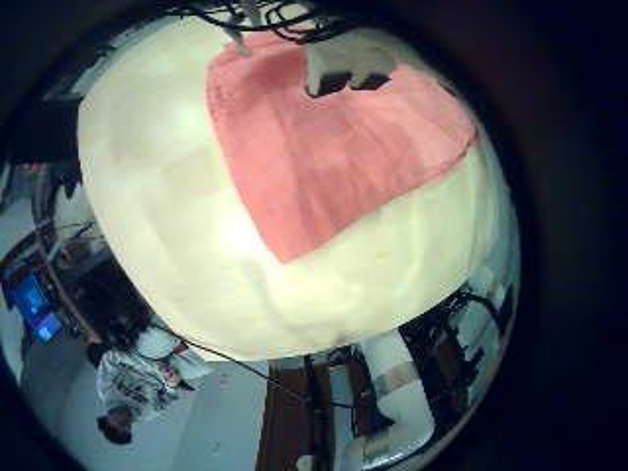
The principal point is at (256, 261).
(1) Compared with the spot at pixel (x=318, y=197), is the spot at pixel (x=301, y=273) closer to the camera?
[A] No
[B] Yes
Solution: [A] No
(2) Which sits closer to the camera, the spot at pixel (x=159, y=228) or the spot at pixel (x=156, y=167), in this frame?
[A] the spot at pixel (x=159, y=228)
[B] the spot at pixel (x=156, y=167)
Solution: [B] the spot at pixel (x=156, y=167)
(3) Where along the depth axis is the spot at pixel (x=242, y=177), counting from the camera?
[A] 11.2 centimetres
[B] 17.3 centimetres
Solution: [A] 11.2 centimetres
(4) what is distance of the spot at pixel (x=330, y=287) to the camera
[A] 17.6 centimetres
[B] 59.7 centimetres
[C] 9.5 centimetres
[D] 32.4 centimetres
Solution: [A] 17.6 centimetres
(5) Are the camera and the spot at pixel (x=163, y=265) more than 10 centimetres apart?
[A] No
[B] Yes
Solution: [B] Yes
